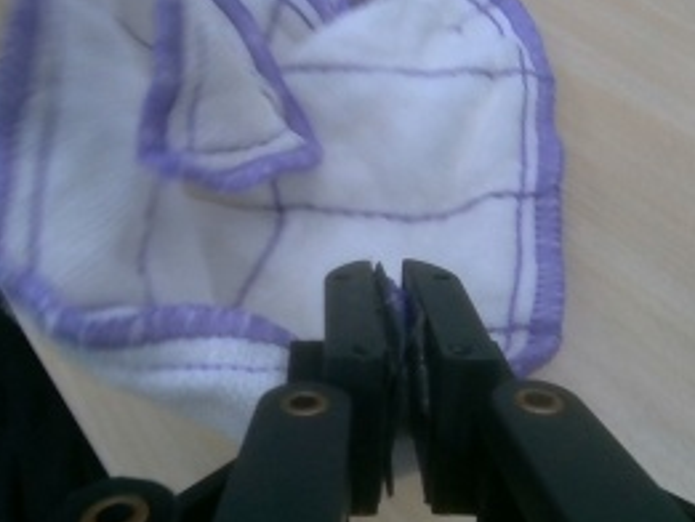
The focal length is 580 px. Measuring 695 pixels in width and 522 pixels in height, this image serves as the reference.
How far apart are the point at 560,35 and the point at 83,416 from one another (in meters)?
0.201

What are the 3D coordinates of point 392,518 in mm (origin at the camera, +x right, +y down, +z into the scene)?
(11, 63, 141)

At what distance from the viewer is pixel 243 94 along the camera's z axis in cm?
16.7

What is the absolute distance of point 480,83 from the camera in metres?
0.178

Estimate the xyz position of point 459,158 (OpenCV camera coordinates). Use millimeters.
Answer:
(32, -29, 168)

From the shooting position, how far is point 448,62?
0.184 metres

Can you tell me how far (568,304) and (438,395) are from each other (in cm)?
9.8

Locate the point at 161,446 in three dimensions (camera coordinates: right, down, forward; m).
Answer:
(-0.052, 0.052, 0.159)

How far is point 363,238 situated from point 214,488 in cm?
11.2

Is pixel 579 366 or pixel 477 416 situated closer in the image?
pixel 477 416

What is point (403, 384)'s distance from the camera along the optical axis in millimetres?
86

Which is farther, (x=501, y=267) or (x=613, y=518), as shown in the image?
(x=501, y=267)

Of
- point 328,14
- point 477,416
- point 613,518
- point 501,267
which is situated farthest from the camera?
point 328,14

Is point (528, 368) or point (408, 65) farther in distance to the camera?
point (408, 65)

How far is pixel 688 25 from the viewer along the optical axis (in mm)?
198

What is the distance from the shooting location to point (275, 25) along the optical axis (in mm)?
198

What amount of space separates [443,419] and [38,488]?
0.254 meters

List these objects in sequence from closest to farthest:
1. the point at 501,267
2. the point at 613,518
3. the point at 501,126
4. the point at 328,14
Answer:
the point at 613,518
the point at 501,267
the point at 501,126
the point at 328,14

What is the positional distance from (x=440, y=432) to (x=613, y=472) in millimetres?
22

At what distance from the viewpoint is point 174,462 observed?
0.156 m

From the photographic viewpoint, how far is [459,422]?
0.073m

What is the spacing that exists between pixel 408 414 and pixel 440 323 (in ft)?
0.048

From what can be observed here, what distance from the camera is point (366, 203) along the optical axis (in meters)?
0.169
